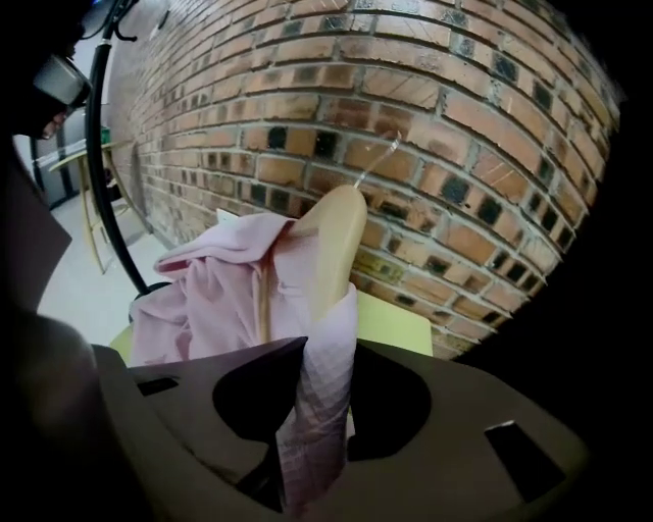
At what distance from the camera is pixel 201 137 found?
12.27 inches

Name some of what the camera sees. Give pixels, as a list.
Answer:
- wire hook (386, 154)
- pale wooden hanger (338, 245)
